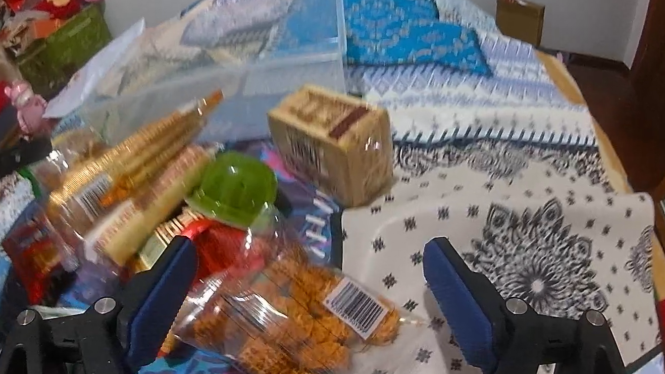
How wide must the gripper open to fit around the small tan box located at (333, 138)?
~8.4 centimetres

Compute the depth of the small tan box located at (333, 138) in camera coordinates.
~16.2 centimetres

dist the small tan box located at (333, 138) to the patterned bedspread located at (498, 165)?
~11.8 centimetres

